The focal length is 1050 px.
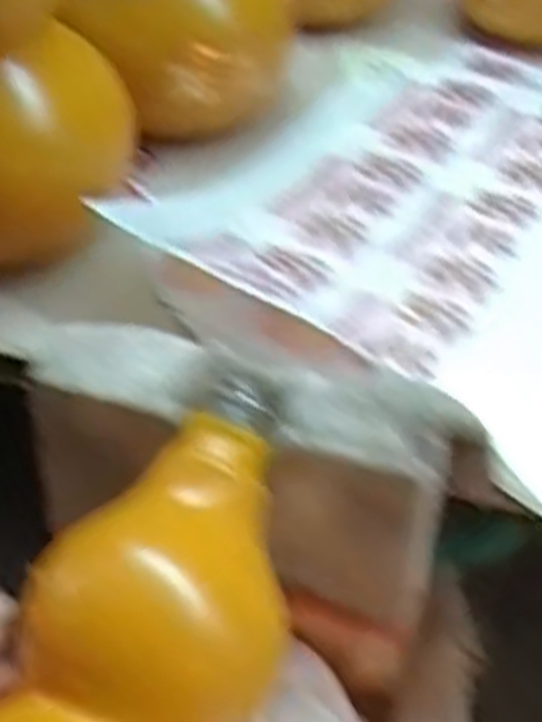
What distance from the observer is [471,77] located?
0.501 metres

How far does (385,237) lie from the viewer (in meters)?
0.413

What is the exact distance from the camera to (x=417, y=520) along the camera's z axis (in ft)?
1.038

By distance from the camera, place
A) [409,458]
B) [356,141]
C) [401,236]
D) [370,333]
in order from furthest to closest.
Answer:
[356,141], [401,236], [370,333], [409,458]

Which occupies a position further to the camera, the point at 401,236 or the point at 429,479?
the point at 401,236

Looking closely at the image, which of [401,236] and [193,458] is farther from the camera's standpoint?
[401,236]

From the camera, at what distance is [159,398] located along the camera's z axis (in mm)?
320

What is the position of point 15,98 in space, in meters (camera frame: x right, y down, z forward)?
(-0.088, -0.091, 0.362)

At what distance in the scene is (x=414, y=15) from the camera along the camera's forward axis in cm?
55.9

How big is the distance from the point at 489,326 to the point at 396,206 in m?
0.075

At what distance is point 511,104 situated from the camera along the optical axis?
0.484m

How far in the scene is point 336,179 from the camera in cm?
43.9

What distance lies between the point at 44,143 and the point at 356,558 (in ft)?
0.595

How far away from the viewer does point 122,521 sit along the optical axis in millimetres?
296

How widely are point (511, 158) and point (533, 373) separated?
0.399 ft

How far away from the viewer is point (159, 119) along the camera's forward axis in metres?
0.439

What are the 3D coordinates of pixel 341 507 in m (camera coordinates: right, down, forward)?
(0.021, 0.043, 0.318)

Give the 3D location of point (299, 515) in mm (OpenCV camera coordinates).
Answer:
(9, 46, 323)

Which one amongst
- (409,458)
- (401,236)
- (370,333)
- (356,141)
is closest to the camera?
(409,458)

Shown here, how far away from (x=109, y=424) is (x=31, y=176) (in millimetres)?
108

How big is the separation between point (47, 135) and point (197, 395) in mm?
121

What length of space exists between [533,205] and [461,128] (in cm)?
6.3
